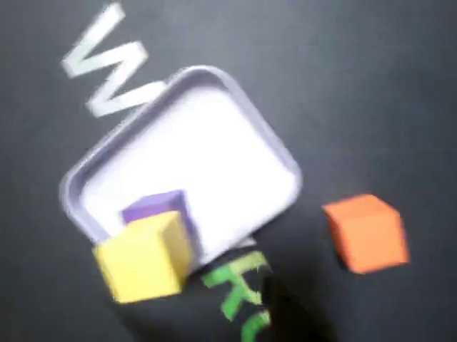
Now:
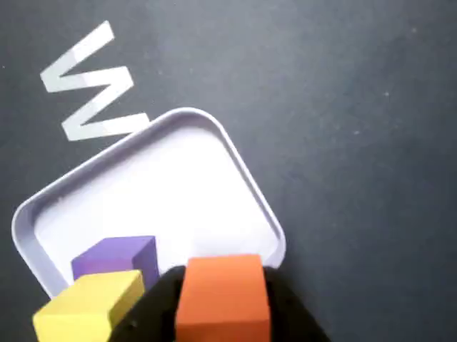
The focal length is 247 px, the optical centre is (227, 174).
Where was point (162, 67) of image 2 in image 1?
[169, 35]
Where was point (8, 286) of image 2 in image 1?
[65, 252]
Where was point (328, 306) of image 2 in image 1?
hidden
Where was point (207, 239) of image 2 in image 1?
[230, 186]
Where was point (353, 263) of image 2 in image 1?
[366, 190]
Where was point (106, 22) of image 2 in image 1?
[115, 4]
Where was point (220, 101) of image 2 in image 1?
[224, 57]
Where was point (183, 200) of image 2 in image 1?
[204, 154]
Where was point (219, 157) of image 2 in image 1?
[231, 110]
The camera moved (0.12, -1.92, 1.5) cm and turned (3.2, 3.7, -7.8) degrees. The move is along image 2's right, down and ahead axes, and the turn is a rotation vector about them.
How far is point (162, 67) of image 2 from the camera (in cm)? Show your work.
In image 1: (169, 35)
Lens distortion: small
With the camera's turn undone = (169, 35) rotated by (-3.2, -3.7, 7.8) degrees = (172, 43)
Parallax in y = 43 - 67 = -24 px
Pixels from centre = 43 - 174 = -131 px
Depth = (focal length * move down - pixels from centre * move ahead) / parallax = (247 * (-1.92) - (-131) * 1.5) / (-24) = (-474.24 - (-196.5)) / (-24) = -277.74 / (-24) = 11.6 cm
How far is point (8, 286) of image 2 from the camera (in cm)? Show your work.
In image 1: (65, 252)
Lens distortion: small
With the camera's turn undone = (65, 252) rotated by (-3.2, -3.7, 7.8) degrees = (27, 246)
Parallax in y = 246 - 286 = -40 px
Pixels from centre = 246 - 174 = 72 px
Depth = (focal length * move down - pixels from centre * move ahead) / parallax = (247 * (-1.92) - 72 * 1.5) / (-40) = (-474.24 - 108) / (-40) = -582.24 / (-40) = 14.6 cm
